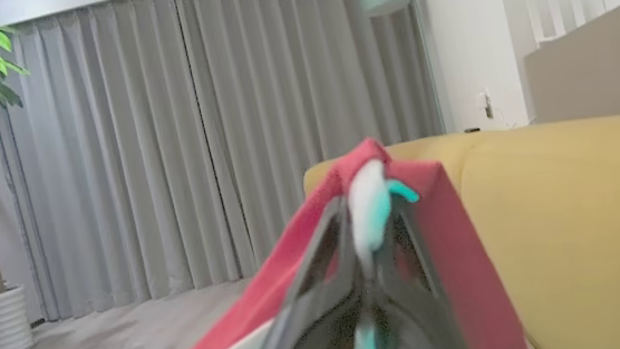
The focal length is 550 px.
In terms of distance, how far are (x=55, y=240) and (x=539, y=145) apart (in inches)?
144.28

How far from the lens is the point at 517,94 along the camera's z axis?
1.778 m

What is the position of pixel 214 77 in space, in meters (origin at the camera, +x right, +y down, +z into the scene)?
(-0.633, -0.652, 3.770)

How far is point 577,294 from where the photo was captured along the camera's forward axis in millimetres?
710

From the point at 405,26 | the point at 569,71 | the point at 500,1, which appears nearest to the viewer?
the point at 569,71

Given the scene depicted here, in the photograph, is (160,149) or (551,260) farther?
(160,149)

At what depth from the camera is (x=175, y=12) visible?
3777 millimetres

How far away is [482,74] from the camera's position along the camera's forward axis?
2.187 m

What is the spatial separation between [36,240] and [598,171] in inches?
155.56

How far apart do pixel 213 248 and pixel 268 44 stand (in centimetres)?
142.8

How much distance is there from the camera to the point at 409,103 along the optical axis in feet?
12.046

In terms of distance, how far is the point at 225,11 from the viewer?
3.750 meters

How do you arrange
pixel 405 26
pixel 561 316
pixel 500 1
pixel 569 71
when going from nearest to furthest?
pixel 561 316 < pixel 569 71 < pixel 500 1 < pixel 405 26

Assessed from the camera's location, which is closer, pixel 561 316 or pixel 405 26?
pixel 561 316

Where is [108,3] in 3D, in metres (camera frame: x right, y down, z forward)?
(-1.341, -1.146, 3.810)

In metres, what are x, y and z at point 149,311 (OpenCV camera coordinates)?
(-0.966, 0.837, 3.469)

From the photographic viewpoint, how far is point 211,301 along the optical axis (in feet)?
10.842

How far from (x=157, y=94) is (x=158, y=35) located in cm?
39.6

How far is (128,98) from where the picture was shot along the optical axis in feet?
12.540

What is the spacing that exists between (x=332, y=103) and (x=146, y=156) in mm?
1306

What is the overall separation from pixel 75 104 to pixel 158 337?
1827 mm

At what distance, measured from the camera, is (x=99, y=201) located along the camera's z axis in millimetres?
3866

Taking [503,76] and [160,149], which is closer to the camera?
[503,76]
